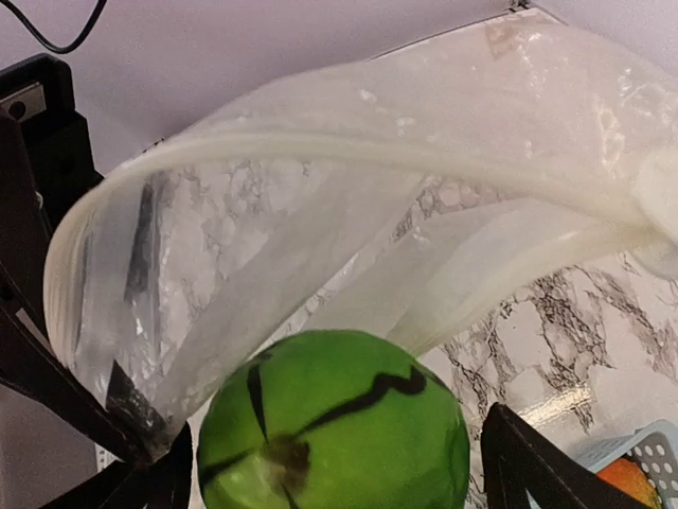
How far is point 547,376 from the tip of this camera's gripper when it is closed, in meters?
0.237

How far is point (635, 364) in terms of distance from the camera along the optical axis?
220 mm

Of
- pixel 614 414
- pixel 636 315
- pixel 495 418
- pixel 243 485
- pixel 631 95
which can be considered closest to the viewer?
pixel 243 485

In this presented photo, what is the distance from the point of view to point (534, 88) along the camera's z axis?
0.380 m

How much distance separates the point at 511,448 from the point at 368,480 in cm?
4.4

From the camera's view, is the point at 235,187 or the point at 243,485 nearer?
the point at 243,485

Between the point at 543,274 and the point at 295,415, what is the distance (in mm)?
293

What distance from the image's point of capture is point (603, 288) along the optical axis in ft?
0.849

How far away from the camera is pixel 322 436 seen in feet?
0.216

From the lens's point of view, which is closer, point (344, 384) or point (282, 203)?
point (344, 384)

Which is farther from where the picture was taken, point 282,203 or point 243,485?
point 282,203

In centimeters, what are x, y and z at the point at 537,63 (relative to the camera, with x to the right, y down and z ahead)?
(28.4, -25.8, 40.0)

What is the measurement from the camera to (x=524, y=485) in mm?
72

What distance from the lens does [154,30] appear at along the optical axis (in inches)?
17.67

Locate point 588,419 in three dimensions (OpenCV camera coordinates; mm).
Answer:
(204, 133, 218)

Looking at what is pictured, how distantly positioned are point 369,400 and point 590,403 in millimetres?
265

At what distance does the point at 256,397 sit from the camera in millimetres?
73

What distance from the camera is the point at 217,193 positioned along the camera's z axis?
0.477 meters

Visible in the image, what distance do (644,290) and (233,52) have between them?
0.631 m

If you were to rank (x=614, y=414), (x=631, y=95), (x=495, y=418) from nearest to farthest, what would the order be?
1. (x=495, y=418)
2. (x=614, y=414)
3. (x=631, y=95)

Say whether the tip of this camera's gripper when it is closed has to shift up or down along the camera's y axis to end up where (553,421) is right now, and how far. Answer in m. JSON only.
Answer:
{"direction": "down", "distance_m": 0.081}

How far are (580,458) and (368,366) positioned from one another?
25.9cm

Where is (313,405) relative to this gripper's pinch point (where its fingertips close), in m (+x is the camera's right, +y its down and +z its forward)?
(-0.005, -0.020, -0.023)

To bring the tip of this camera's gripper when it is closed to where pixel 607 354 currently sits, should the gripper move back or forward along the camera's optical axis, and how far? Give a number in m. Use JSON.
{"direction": "forward", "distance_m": 0.140}

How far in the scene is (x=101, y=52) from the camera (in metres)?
0.445

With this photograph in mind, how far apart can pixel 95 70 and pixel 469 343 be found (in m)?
0.653

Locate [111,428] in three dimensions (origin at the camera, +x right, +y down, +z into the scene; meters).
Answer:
(-0.038, 0.031, 0.050)
